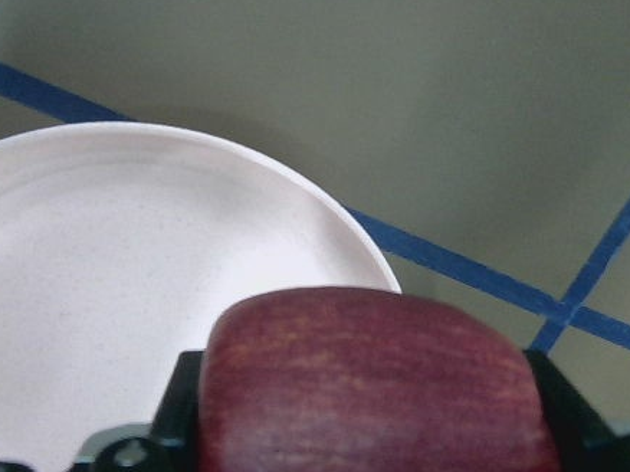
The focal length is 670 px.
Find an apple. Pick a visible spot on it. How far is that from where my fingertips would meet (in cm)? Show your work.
Where the fingertips would meet: at (362, 382), depth ≈ 15.9 cm
Apple: at (374, 430), depth ≈ 11.6 cm
Ahead = object depth − fingertip depth = 11.6 − 15.9 = -4.3 cm
Right of the fingertips ≈ -0.1 cm
Down from the fingertips ≈ -0.2 cm
Distance = √(ahead² + right² + down²) = √((-4.3)² + (-0.1)² + (-0.2)²) = 4.3 cm
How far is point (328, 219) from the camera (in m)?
0.256
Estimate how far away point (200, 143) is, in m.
0.236
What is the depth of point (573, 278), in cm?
30.5
